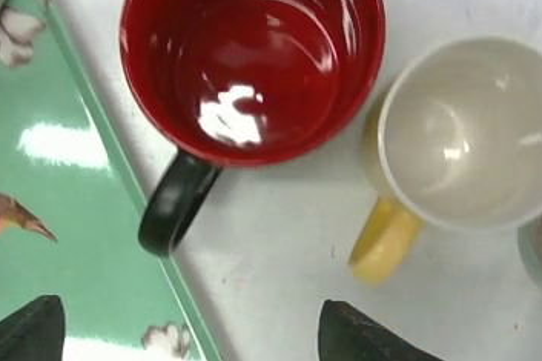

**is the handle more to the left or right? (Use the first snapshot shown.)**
left

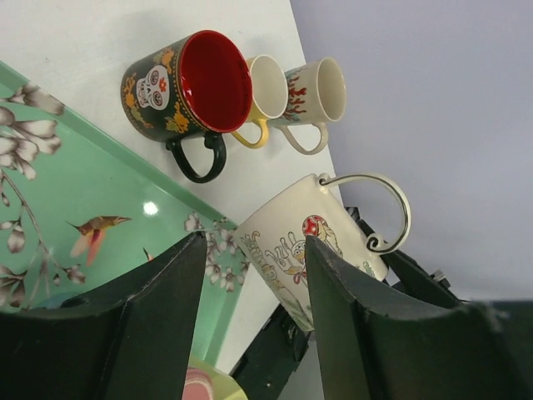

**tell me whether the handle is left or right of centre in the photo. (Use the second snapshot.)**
right

